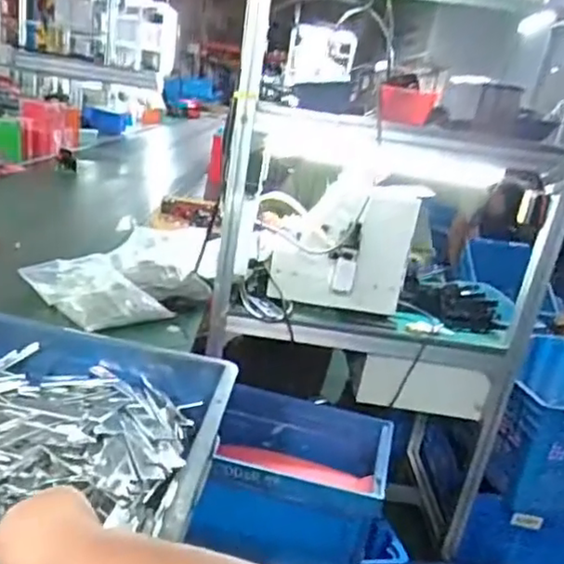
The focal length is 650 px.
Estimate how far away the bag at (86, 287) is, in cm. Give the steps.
Edges: (18, 270), (173, 316)
Physical size ≈ 35.7 cm
Size in the image = √((173 − 18)² + (316 − 270)²) = 162 px
Distance = focal length × physical size / size in the image = 650 × 35.7 / 162 = 143.2 cm
